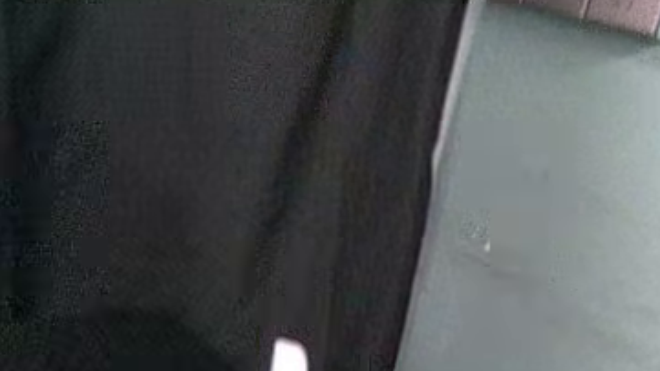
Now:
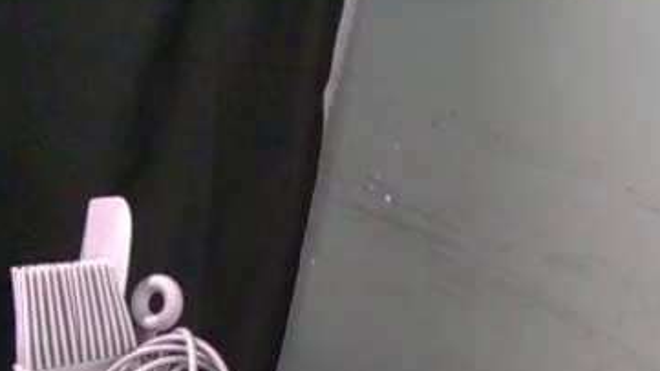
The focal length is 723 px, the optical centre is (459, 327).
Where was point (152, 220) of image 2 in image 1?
[286, 271]
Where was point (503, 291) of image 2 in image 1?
[587, 334]
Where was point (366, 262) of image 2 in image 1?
[468, 300]
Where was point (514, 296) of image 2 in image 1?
[597, 339]
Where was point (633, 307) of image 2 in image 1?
out of view
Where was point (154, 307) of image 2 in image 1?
out of view
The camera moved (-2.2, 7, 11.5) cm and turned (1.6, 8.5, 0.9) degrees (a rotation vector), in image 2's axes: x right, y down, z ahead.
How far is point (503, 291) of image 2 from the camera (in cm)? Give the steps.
Match in image 1: (587, 334)
Lens distortion: small
Corrected for the turn = (587, 334) rotated by (-1.6, -8.5, -0.9) degrees = (479, 353)
Parallax in y = 353 − 291 = 62 px
Pixels from centre = 353 − 327 = 26 px
Depth = (focal length × move down − pixels from centre × move ahead) / parallax = (723 × 7 − 26 × 11.5) / 62 = (5061 − 299) / 62 = 4762 / 62 = 76.8 cm
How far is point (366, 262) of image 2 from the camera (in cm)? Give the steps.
Match in image 1: (468, 300)
Lens distortion: small
Corrected for the turn = (468, 300) rotated by (-1.6, -8.5, -0.9) degrees = (360, 321)
Parallax in y = 321 − 262 = 59 px
Pixels from centre = 321 − 327 = -6 px
Depth = (focal length × move down − pixels from centre × move ahead) / parallax = (723 × 7 − (-6) × 11.5) / 59 = (5061 − (-69)) / 59 = 5130 / 59 = 86.9 cm
